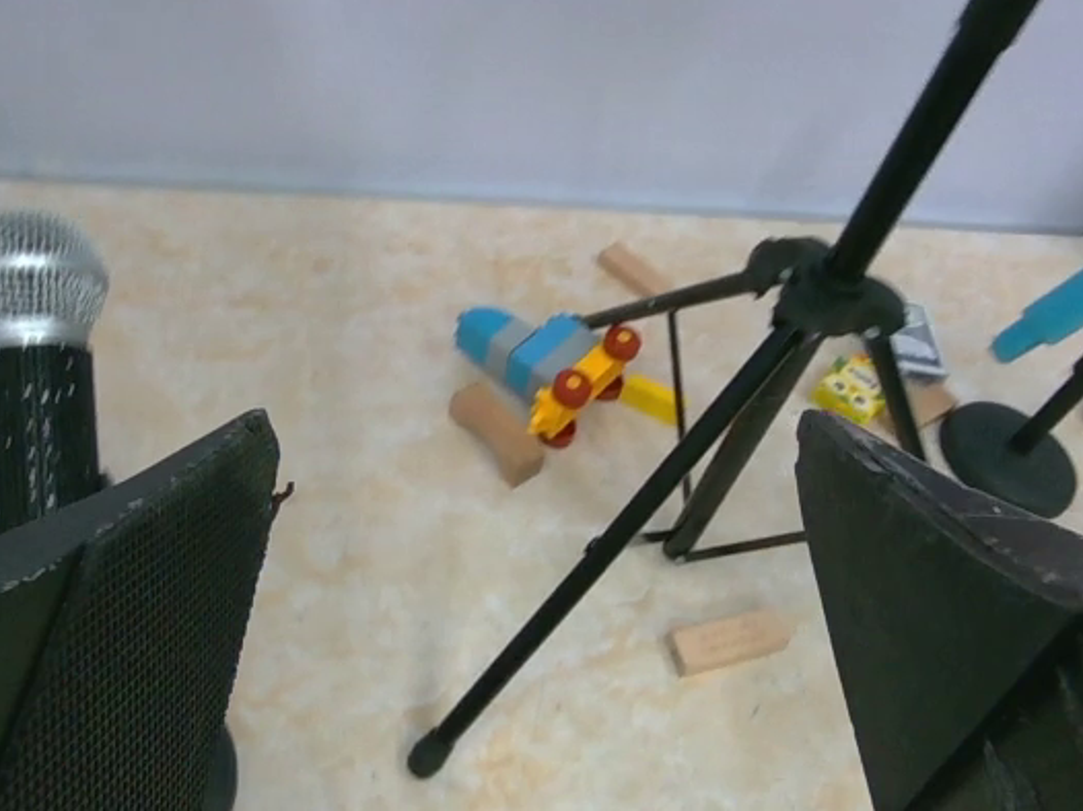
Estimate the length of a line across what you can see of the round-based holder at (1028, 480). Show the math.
Physical size ≈ 10.9 cm
Edge pixels: (942, 426), (1075, 483)
Apparent size = √((1075 - 942)² + (483 - 426)²) = 145 px
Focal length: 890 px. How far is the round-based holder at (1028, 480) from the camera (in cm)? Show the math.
Distance = focal length · physical size / apparent size = 890 · 10.9 / 145 = 66.9 cm
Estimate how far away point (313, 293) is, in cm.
70.6
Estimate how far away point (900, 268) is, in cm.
88.5
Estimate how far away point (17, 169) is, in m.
0.748
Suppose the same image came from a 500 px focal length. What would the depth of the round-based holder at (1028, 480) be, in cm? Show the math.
Distance = focal length · physical size / apparent size = 500 · 10.9 / 145 = 37.6 cm
